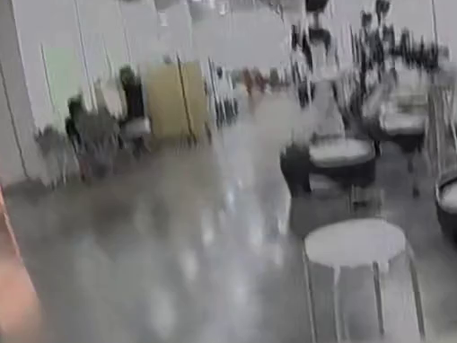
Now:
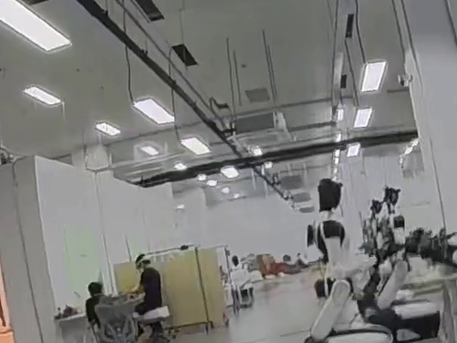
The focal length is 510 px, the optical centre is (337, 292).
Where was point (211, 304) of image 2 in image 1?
[194, 117]
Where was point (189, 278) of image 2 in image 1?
[172, 90]
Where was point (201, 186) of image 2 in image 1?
out of view
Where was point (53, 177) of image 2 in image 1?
out of view
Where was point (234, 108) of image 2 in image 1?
out of view
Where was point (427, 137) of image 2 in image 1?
out of view
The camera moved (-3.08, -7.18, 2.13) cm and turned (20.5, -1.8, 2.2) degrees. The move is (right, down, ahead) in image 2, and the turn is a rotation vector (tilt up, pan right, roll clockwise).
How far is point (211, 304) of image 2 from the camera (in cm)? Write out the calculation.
In image 1: (194, 117)
Lens distortion: too large to triangulate
Depth ≈ 779.7 cm
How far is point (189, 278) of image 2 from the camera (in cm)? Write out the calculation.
In image 1: (172, 90)
Lens distortion: too large to triangulate
Depth ≈ 772.8 cm
